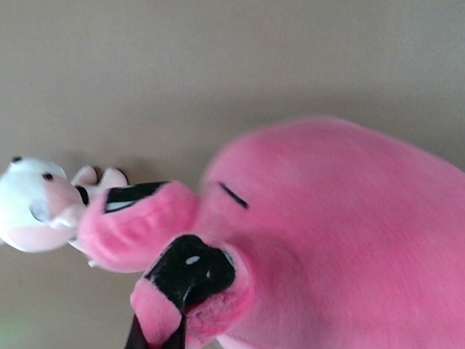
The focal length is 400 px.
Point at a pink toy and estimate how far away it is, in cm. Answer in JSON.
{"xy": [35, 205], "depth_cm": 43.6}
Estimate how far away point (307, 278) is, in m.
0.184
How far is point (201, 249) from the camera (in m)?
0.154
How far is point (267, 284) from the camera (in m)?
0.180
